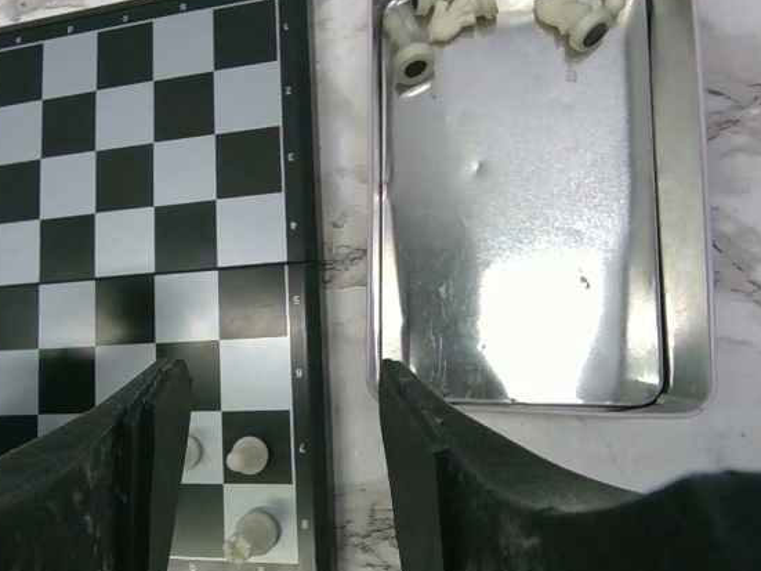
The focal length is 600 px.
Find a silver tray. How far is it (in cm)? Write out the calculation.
Pixel: (542, 255)
Endpoints: (373, 187), (705, 187)
Size in pixels = 705 - 373 = 332 px
Actual size: about 13.2 cm
Distance from the camera = focal length * actual size / size in pixels = 600 * 13.2 / 332 = 23.9 cm
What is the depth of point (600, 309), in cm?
24.6
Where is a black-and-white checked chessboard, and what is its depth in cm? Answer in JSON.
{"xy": [78, 190], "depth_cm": 29.6}
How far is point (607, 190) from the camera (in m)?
0.251
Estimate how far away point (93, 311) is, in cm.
28.7
